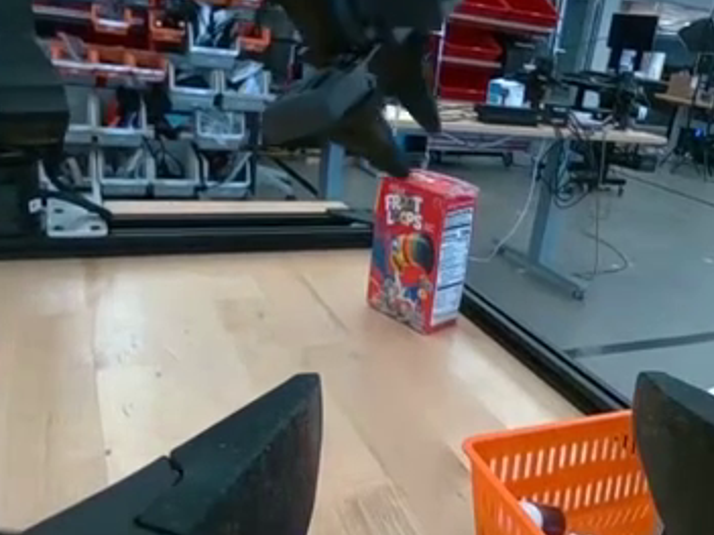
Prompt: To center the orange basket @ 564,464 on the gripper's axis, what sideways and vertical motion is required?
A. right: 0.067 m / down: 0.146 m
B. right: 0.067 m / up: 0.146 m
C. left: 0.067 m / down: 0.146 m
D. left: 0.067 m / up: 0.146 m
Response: A

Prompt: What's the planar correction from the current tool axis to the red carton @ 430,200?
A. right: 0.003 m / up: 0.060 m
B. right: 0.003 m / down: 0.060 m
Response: B

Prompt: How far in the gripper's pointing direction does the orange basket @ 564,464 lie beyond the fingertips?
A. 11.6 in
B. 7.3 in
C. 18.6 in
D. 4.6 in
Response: B

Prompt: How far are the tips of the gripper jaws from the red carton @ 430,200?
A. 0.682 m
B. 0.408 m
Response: B

